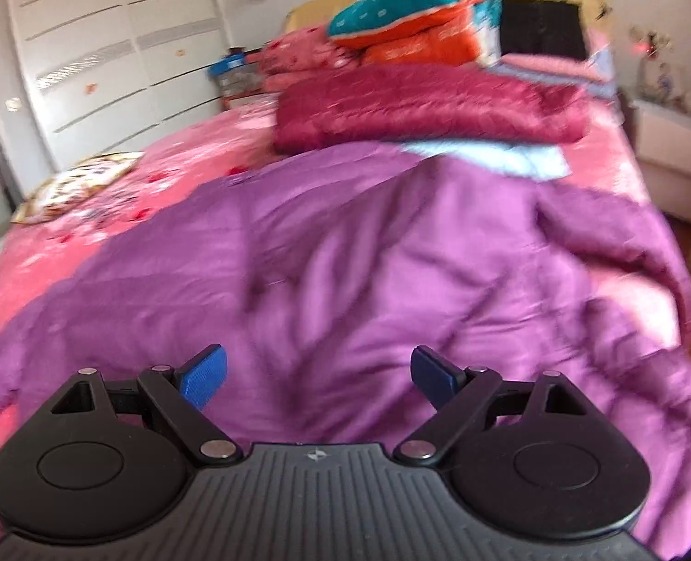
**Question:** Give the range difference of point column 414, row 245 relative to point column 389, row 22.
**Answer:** -83.3 cm.

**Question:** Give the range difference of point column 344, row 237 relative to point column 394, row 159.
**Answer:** -13.5 cm.

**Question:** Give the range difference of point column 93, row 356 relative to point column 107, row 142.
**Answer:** -150.2 cm.

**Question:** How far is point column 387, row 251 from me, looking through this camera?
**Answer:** 16.6 cm.

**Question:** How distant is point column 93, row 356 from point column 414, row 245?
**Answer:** 21.5 cm.

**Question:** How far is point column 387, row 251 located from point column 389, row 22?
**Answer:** 126.7 cm.

